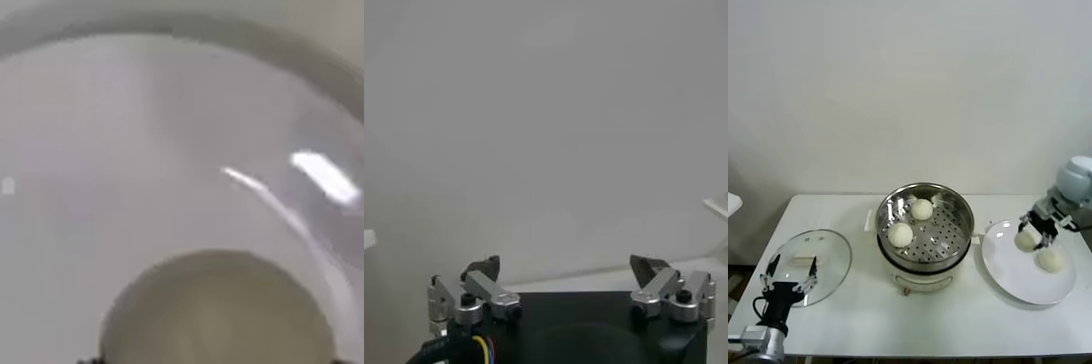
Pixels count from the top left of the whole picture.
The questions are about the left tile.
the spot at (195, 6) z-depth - 14.1 in.
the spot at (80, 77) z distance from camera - 13.3 in.
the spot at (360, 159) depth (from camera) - 14.0 in.
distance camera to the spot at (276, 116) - 13.9 in.
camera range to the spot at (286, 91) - 13.8 in.
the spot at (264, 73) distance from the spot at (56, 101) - 3.6 in.
